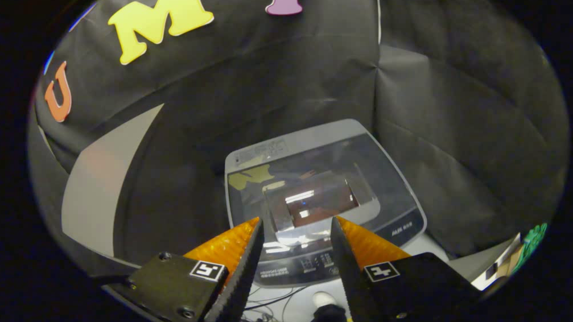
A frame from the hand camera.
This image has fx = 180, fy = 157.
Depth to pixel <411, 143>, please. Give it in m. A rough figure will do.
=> Around 0.62 m.
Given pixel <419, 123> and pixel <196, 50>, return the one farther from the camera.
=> Pixel <419, 123>.
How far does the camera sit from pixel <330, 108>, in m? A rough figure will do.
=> Around 0.77 m.
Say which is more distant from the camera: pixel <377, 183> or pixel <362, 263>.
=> Pixel <377, 183>.
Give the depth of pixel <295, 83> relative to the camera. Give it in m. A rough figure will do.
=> Around 0.67 m.
